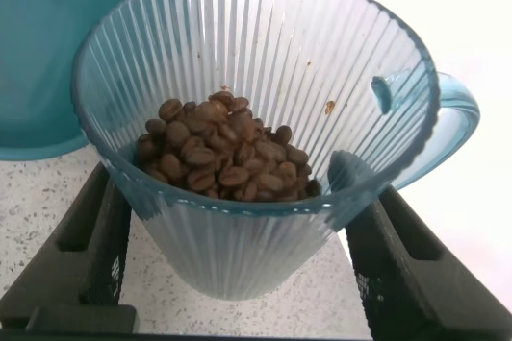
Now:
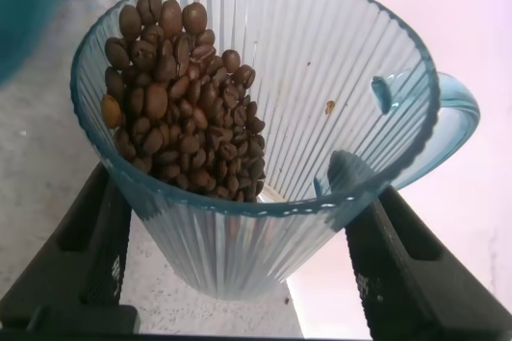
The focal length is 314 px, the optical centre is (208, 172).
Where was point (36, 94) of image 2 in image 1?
hidden
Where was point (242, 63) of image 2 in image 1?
hidden
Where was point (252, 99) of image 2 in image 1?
hidden
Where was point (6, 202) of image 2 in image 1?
hidden
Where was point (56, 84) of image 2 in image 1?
hidden
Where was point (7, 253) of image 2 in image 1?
hidden
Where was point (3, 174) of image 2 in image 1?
hidden
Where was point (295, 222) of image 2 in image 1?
on the gripper
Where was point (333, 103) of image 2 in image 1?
moved
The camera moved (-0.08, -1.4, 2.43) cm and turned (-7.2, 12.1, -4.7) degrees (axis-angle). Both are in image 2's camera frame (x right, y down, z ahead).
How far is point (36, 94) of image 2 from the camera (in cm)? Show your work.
Match in image 1: hidden, so can't triangulate
Depth ≈ 20.6 cm
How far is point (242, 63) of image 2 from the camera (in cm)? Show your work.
Match in image 1: hidden, so can't triangulate
Depth ≈ 13.5 cm
